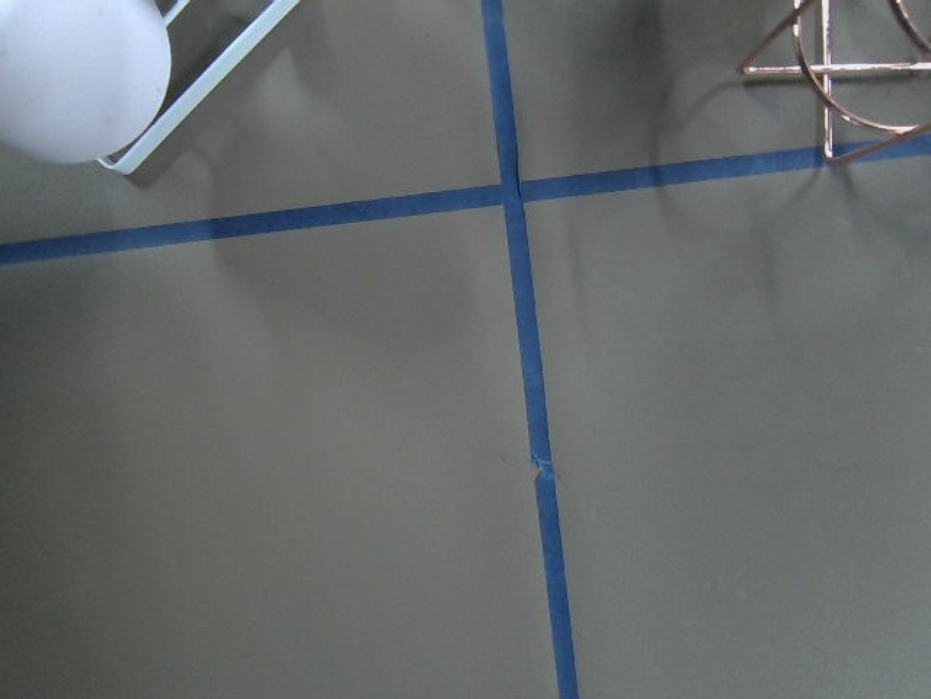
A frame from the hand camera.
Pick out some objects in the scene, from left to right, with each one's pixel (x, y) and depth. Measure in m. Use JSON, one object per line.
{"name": "white round lamp", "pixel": [80, 80], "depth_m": 0.213}
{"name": "copper wire stand", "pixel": [821, 77], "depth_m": 0.321}

